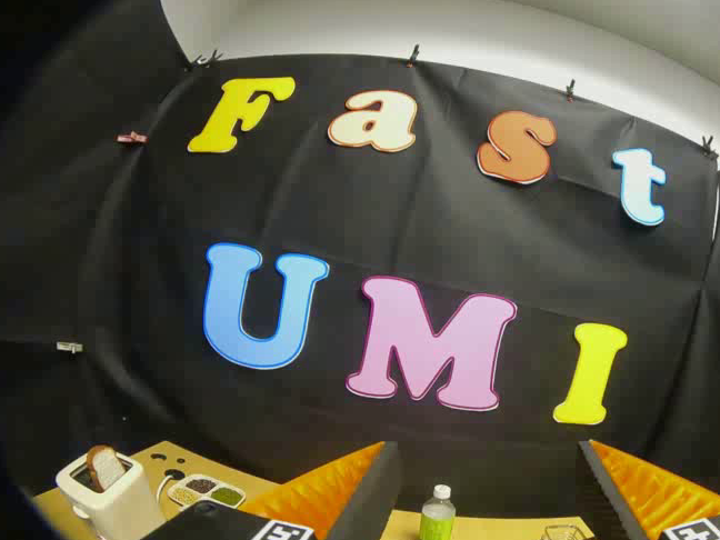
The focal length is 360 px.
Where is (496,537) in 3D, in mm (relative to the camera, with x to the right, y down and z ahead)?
(222, 648, 534)

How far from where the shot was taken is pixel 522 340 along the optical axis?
2.410ft

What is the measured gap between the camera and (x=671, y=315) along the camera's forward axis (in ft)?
2.189

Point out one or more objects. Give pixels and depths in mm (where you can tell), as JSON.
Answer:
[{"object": "toaster", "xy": [109, 502]}, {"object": "small green bottle", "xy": [436, 523], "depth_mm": 467}, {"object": "small white dish", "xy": [205, 491]}]

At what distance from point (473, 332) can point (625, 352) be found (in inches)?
15.40

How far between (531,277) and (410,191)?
36.2 centimetres

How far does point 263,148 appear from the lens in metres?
0.927

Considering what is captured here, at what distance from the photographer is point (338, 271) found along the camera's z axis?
83.4cm

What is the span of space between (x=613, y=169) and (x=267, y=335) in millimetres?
998

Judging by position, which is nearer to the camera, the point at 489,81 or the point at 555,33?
the point at 489,81

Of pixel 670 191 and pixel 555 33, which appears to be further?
pixel 555 33

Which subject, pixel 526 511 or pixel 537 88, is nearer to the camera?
pixel 526 511

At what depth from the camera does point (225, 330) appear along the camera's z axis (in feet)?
2.867

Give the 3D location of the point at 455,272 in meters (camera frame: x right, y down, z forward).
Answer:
(0.208, 0.006, 0.784)

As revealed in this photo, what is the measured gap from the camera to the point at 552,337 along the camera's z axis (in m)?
0.722

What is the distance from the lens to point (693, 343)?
2.068 ft

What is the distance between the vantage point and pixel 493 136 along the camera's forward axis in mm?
820

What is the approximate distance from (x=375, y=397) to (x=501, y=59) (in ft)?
4.066
